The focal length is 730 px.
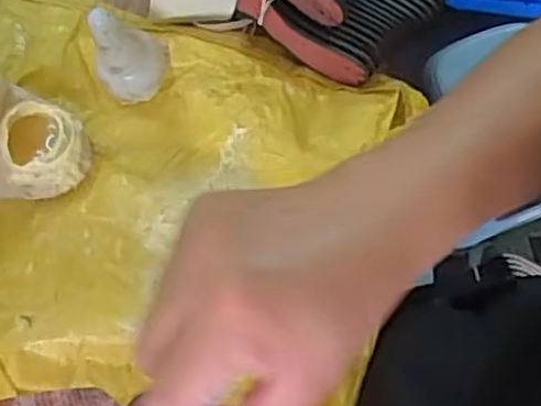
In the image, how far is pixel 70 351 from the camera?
59.3 centimetres

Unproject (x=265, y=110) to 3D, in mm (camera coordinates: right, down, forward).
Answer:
(-5, -88, 687)

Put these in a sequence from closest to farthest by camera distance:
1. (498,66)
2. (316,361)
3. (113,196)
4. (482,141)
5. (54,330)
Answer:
(316,361), (482,141), (498,66), (54,330), (113,196)

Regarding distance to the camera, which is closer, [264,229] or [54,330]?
[264,229]

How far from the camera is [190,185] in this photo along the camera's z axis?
672mm

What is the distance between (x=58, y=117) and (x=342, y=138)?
264mm

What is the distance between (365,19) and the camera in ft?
2.286

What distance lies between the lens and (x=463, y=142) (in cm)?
32.4

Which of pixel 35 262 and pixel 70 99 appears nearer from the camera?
pixel 35 262

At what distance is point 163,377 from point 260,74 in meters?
0.480

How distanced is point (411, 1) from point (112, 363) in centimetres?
44.4

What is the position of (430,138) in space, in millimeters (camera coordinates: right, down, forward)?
(70, -29, 326)

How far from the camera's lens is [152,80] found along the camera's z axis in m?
0.697

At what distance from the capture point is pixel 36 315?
589 millimetres

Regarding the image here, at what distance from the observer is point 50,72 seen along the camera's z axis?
71.0 centimetres

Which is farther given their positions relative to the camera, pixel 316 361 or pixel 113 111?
pixel 113 111

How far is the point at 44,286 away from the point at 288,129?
260 mm

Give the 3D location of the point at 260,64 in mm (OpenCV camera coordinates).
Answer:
(-11, -138, 712)

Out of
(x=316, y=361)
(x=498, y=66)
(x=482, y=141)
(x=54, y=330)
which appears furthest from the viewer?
(x=54, y=330)

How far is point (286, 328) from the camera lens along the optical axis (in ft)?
0.842

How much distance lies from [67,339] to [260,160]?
23.1 centimetres

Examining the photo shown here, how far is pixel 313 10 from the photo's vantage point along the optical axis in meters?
0.671
